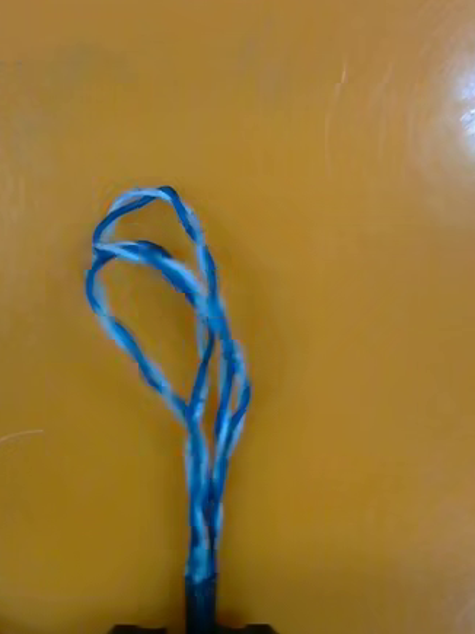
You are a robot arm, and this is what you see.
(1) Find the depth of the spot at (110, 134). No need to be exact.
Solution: 9 cm
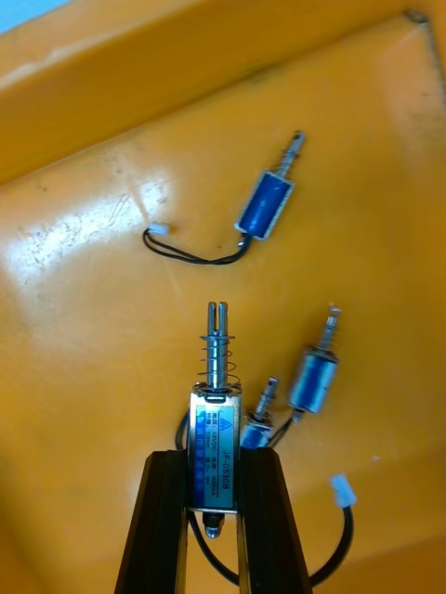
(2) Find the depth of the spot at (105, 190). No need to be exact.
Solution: 18 cm
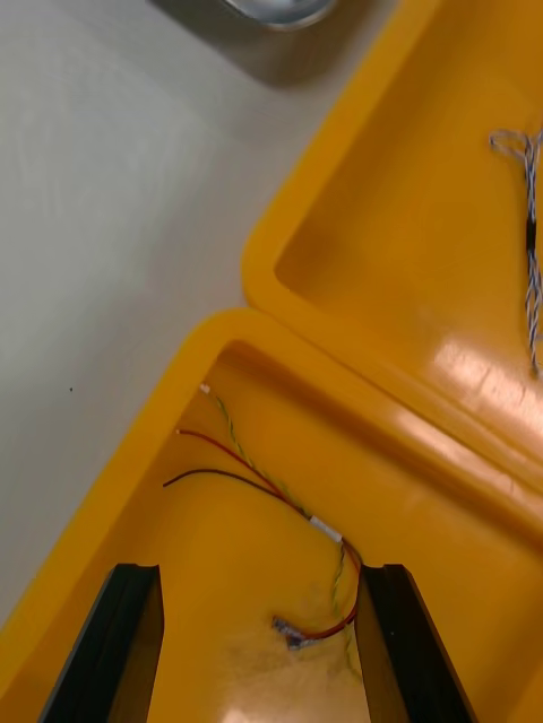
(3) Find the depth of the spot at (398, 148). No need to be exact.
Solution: 27 cm
